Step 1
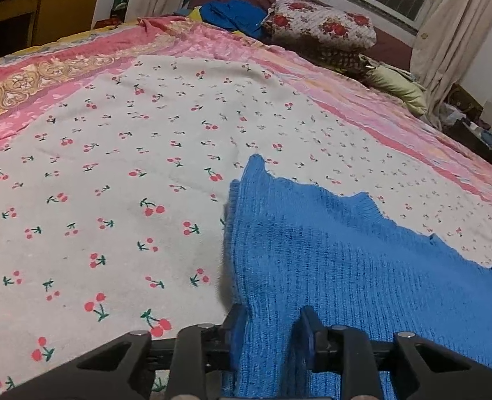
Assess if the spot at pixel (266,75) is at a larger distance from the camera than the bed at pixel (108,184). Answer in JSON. {"estimate": true}
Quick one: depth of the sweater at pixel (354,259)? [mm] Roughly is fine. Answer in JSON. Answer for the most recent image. {"estimate_mm": 196}
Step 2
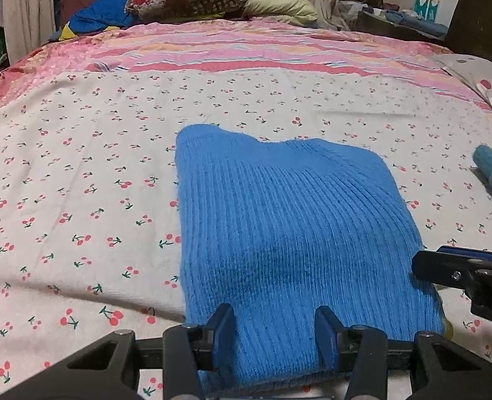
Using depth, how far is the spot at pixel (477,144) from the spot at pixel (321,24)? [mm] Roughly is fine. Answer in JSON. {"estimate_mm": 1620}
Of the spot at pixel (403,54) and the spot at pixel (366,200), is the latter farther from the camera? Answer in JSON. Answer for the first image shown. {"estimate": false}
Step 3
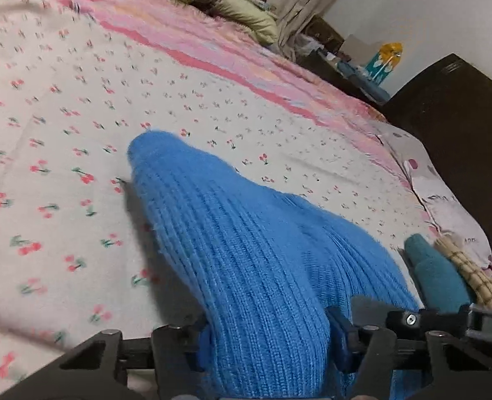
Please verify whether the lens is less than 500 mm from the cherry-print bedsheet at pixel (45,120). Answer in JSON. {"estimate": true}
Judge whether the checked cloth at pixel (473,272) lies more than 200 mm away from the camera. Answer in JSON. {"estimate": true}
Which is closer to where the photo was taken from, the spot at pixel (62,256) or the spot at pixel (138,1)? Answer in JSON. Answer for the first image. {"estimate": "spot at pixel (62,256)"}
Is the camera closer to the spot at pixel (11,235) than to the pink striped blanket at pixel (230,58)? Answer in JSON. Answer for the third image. {"estimate": true}
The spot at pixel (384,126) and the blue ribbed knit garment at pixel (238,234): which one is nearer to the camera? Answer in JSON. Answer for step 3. {"estimate": "blue ribbed knit garment at pixel (238,234)"}
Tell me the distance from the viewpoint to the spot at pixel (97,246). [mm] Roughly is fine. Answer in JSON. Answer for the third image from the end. {"estimate_mm": 179}
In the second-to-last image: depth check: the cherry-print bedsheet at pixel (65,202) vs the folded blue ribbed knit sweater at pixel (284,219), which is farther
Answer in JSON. {"estimate": "cherry-print bedsheet"}
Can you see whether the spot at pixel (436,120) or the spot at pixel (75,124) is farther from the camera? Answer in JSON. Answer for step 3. {"estimate": "spot at pixel (436,120)"}
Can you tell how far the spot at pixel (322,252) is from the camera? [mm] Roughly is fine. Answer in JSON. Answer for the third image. {"estimate_mm": 179}
